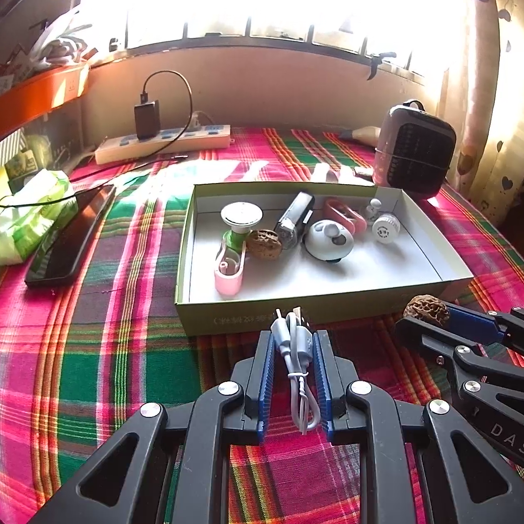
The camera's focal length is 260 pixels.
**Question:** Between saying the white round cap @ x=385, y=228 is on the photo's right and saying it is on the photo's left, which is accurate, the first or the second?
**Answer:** The first.

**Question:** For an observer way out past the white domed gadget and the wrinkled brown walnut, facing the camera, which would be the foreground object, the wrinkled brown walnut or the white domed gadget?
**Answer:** The white domed gadget.

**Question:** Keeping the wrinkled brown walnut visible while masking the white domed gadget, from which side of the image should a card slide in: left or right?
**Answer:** Left.

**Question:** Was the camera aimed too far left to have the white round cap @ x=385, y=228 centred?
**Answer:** Yes.

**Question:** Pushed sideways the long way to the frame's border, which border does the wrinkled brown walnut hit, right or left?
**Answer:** Left.

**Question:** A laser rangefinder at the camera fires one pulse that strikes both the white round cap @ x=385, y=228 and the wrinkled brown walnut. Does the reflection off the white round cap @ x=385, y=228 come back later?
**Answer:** Yes.

